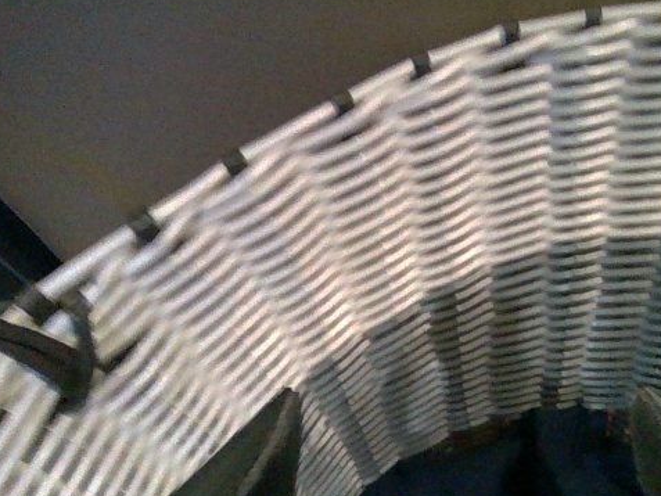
Going 7 cm along the direction the fingers point: short of the white woven basket at column 520, row 215 still? Return a boolean.
true
The white woven basket at column 520, row 215 right of the gripper? Return a boolean.
true
